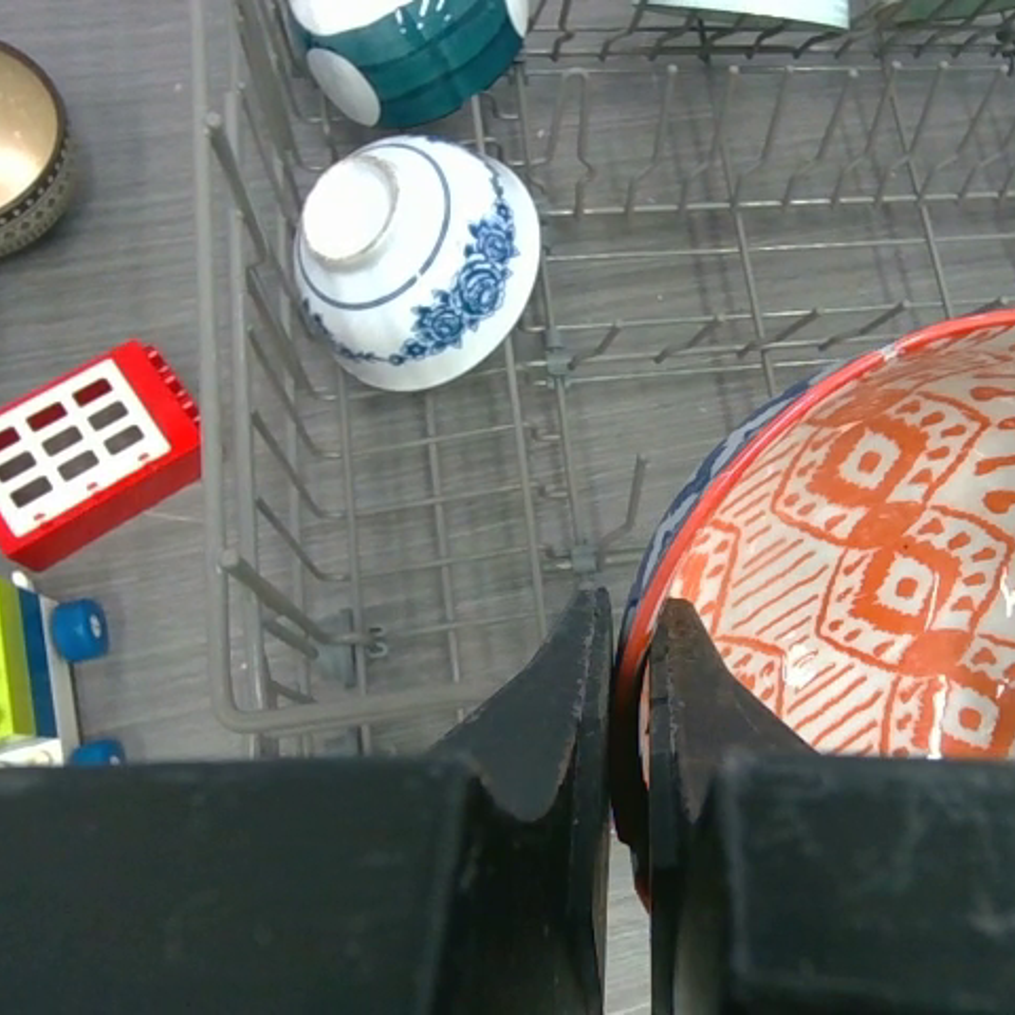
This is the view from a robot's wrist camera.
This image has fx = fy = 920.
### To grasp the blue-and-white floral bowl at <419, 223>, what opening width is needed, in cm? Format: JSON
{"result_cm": 10.4}

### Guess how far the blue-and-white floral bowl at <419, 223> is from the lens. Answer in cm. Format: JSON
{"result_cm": 36.9}

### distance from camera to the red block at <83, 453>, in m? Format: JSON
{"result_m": 0.407}

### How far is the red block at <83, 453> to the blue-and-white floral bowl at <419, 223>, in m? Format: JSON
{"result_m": 0.188}

